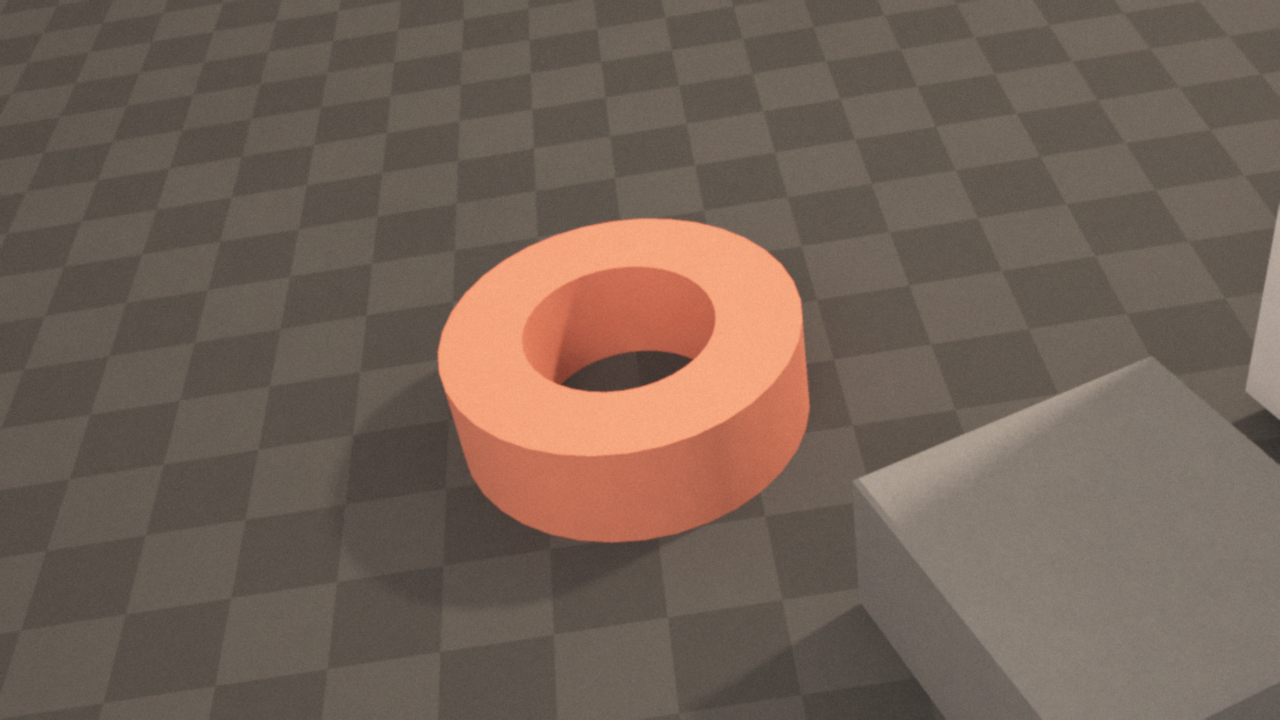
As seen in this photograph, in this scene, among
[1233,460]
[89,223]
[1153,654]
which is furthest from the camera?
[89,223]

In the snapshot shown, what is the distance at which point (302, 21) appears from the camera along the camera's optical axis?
0.380 metres

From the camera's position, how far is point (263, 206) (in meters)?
0.312

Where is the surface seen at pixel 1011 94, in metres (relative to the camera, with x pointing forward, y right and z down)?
(0.305, 0.079, -0.057)

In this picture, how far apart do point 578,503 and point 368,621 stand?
37 millimetres

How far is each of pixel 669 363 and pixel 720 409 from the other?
4.0 centimetres

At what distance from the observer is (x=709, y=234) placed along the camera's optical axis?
0.817 ft

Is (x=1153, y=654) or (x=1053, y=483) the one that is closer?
(x=1153, y=654)

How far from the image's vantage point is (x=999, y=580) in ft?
0.572

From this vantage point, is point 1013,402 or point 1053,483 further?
point 1013,402

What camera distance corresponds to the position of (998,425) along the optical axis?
0.194 metres

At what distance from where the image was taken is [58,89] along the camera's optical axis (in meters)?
0.369

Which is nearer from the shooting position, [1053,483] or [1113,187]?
[1053,483]

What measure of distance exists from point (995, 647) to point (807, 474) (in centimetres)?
6.5

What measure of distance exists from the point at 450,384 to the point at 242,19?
0.200 m

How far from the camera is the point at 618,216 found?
0.291 metres

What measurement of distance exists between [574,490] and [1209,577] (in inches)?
3.58

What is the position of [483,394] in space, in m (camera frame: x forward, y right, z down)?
(0.225, -0.025, 0.005)

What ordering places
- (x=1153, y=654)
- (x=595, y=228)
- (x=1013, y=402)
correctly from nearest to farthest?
(x=1153, y=654) → (x=1013, y=402) → (x=595, y=228)

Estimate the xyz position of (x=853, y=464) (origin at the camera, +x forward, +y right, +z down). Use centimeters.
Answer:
(22.9, 3.4, 1.7)

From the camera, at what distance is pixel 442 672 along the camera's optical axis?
0.208m

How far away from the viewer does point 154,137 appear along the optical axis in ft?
1.125

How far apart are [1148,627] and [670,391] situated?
81mm
